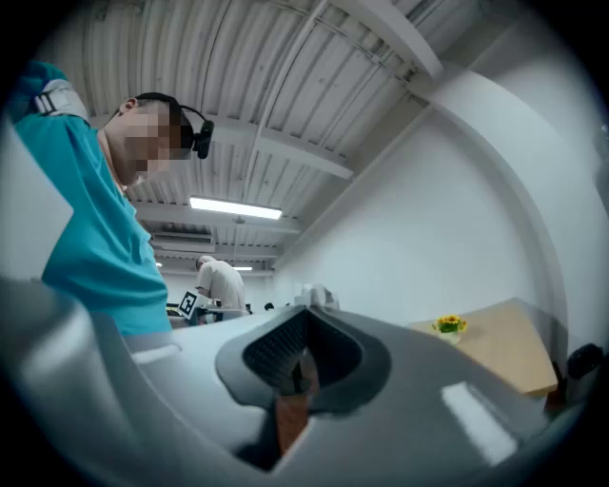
**Which is closer: the point at (370, 271), the point at (212, 185)? Return JSON.**
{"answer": "point at (370, 271)"}

**Could you estimate how far the point at (309, 155) is from the camera, in cm? Return JSON.**
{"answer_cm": 153}

**Next: the point at (313, 185) or the point at (253, 121), which is closer to the camera? Return JSON.**
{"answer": "point at (253, 121)"}

**depth from camera for the point at (343, 139)
Use cm. Return JSON.**
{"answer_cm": 164}

**Please report the distance between the lens and the point at (388, 219). Use cm. Return JSON.**
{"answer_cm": 150}

**How far is the point at (388, 219) from the point at (370, 271), in cm? Return JSON.**
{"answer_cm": 68}

